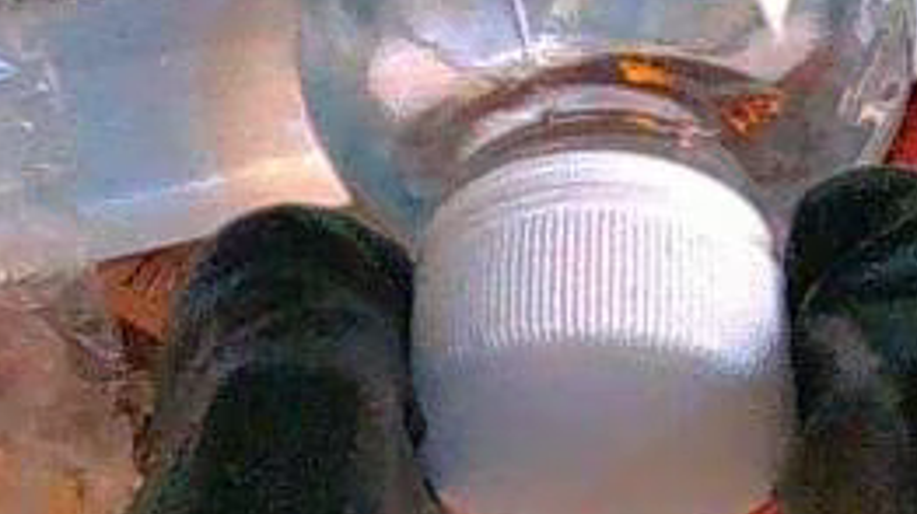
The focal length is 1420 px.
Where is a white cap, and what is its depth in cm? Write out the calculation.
Position in the image: (603, 393)
Opposite edges: (414, 347), (785, 347)
Size in pixels = 785 - 414 = 371 px
Real size ~ 2.3 cm
Depth = focal length * real size / size in pixels = 1420 * 2.3 / 371 = 8.8 cm
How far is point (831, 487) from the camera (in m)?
0.082
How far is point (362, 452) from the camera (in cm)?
7.1
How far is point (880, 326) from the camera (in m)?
0.081
